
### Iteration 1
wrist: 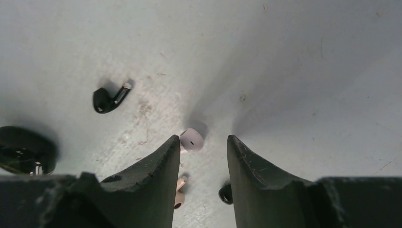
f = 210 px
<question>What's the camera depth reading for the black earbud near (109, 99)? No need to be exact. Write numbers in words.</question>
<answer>fifteen centimetres</answer>
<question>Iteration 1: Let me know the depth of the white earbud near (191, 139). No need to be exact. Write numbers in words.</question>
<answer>sixteen centimetres</answer>
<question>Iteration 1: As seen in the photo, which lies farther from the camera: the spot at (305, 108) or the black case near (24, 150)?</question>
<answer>the black case near (24, 150)</answer>

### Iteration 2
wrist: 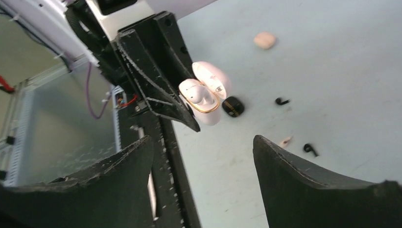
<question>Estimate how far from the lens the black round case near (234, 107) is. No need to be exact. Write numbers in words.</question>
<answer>forty-nine centimetres</answer>
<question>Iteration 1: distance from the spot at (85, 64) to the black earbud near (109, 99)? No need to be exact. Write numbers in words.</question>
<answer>three centimetres</answer>
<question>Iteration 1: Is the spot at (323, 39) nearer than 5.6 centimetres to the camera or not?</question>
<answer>no</answer>
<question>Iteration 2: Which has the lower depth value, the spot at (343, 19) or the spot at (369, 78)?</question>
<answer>the spot at (369, 78)</answer>
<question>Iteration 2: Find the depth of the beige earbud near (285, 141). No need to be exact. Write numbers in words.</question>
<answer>forty-three centimetres</answer>
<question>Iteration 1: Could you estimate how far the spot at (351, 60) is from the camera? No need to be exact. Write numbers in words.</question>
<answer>twelve centimetres</answer>
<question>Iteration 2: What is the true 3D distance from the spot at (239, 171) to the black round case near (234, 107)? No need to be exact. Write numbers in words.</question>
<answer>fourteen centimetres</answer>
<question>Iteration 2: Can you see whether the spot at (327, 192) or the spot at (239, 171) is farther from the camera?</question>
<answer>the spot at (239, 171)</answer>
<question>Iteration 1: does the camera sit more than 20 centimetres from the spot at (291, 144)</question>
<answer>no</answer>
